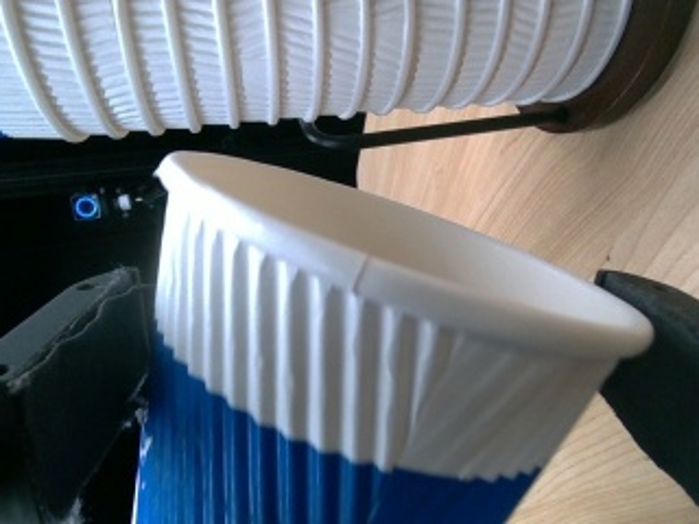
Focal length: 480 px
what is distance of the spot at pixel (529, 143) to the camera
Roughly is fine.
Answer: Roughly 27 cm.
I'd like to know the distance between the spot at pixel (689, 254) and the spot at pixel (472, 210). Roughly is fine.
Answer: The distance is about 17 cm.
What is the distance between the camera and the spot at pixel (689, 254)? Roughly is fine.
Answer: The depth is 18 cm.
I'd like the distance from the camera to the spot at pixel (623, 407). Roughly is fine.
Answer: The spot at pixel (623, 407) sits about 9 cm away.
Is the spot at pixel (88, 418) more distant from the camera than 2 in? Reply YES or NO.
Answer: YES.
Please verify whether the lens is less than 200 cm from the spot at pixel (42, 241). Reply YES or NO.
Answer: YES.
